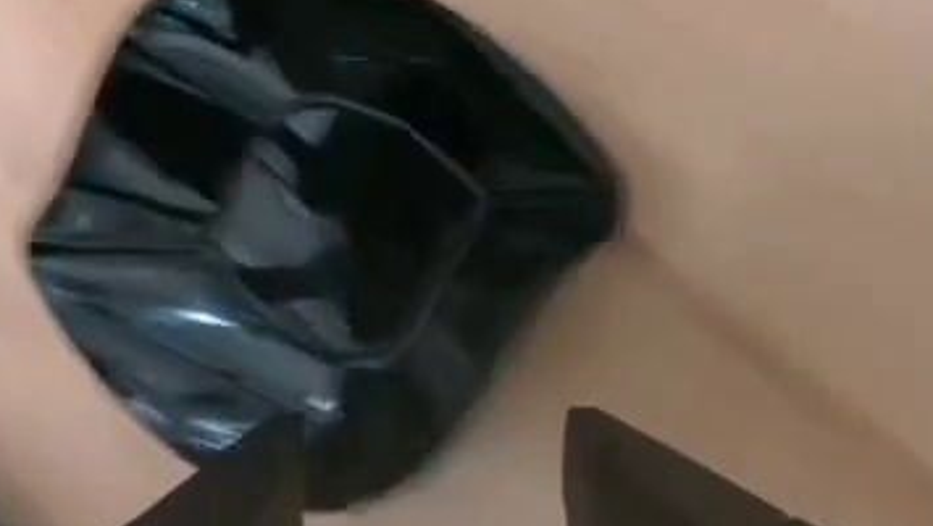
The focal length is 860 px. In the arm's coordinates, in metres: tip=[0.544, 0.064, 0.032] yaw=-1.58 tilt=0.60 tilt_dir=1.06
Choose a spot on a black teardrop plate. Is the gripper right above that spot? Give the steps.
Black teardrop plate: pixel (440, 188)
Where the gripper would land: (536, 402)
Gap right in the picture: about -0.005 m
Gap up in the picture: about 0.033 m
Picture right, in the arm's axes = (cos(yaw), sin(yaw)) = (cos(-1.58), sin(-1.58)) = (-0.009, -1.000)
Picture up, in the arm's axes = (-sin(yaw), cos(yaw)) = (1.000, -0.009)
Move = gap right * picture right + gap up * picture up = -0.005 * (-0.009, -1.000) + 0.033 * (1.000, -0.009) = (0.033, 0.005) m
New position = tip + move = (0.544, 0.064) + (0.033, 0.005) = (0.577, 0.069) m
Length of the move = sqrt(0.033^2 + 0.005^2) = 0.033 m
Lined up (within 0.02 m)? 0.033 >= 0.02, so no
